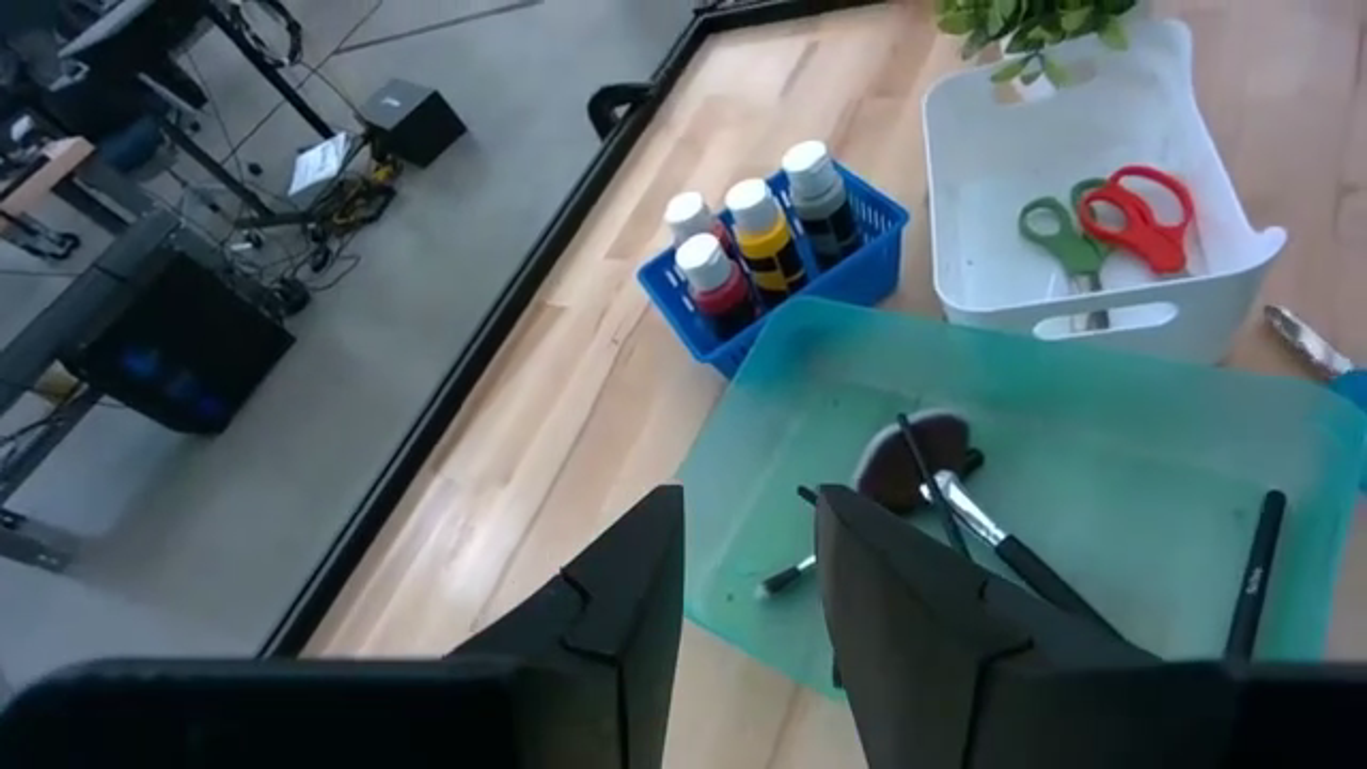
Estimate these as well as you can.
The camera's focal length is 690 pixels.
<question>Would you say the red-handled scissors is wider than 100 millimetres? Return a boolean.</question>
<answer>false</answer>
